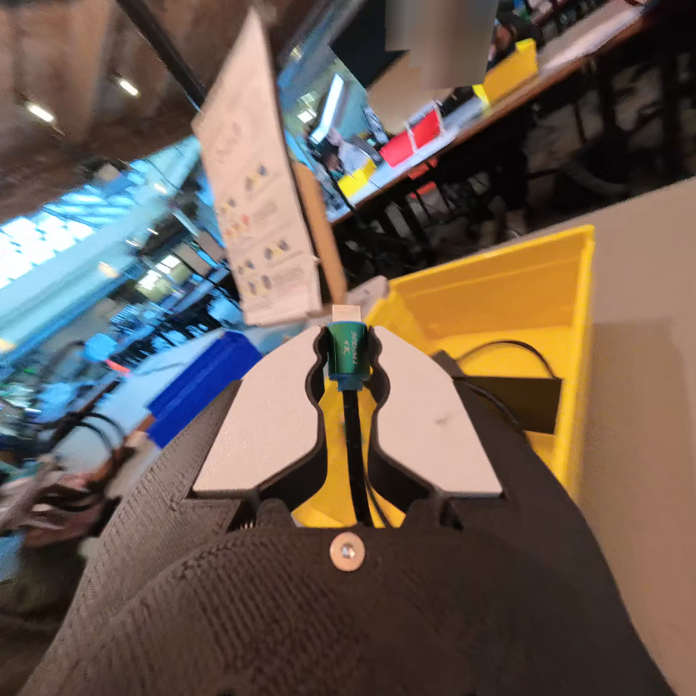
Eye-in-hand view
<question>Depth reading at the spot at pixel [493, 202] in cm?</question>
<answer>186.4</answer>
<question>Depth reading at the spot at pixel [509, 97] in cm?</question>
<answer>117.2</answer>
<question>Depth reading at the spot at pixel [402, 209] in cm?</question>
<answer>194.4</answer>
